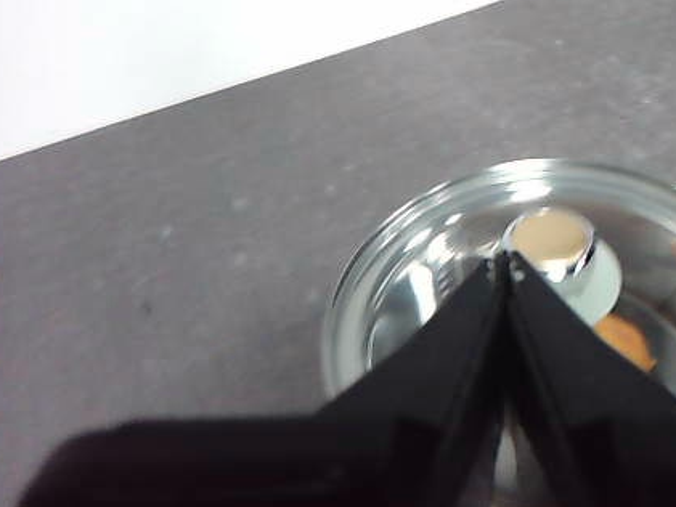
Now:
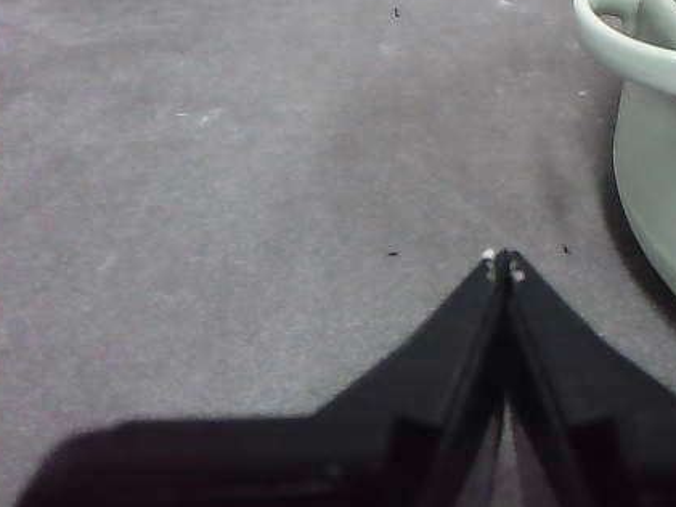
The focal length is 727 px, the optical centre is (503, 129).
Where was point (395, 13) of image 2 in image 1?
[141, 311]
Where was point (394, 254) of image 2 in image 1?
out of view
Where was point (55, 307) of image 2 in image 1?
out of view
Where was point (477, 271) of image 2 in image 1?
on the gripper
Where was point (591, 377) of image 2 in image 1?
on the gripper
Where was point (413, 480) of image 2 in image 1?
on the gripper
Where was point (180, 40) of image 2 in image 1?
out of view
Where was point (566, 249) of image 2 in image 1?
out of view
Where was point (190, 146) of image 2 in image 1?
out of view
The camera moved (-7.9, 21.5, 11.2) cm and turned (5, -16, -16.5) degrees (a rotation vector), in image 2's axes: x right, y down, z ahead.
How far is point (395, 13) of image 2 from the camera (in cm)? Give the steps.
Same point in image 1: (141, 311)
Lens distortion: small
Without the rotation = (141, 311) rotated by (-5, 16, 16.5) degrees = (321, 283)
Disparity in y = 283 - 13 = 270 px
Pixels from centre = 283 - 129 = 154 px
Depth = (focal length * move down - pixels from centre * move ahead) / disparity = (727 * 21.5 - 154 * 11.2) / 270 = (15630.5 - 1724.8) / 270 = 13905.7 / 270 = 51.5 cm
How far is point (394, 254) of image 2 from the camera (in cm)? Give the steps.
Same point in image 1: out of view, so can't triangulate
Depth by eye ≈ 31.2 cm
